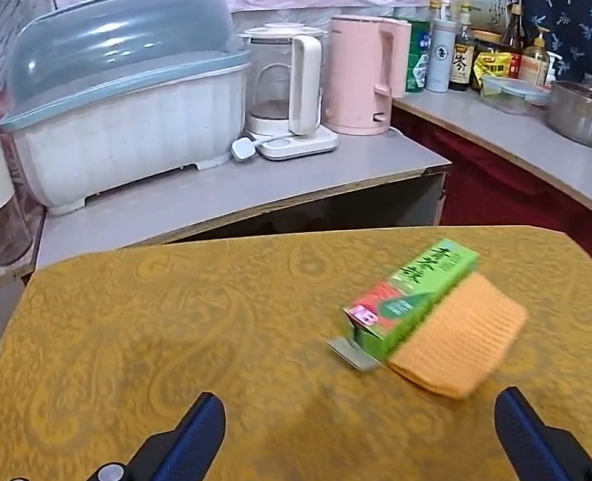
camera distance difference the blue lid located at (124, 38) vs the yellow-clothed table located at (170, 331):
167 millimetres
less depth (the spot at (89, 162) vs the pink kettle located at (365, 70)):
the spot at (89, 162)
far object the spot at (248, 226) vs the spot at (370, 247):
the spot at (248, 226)
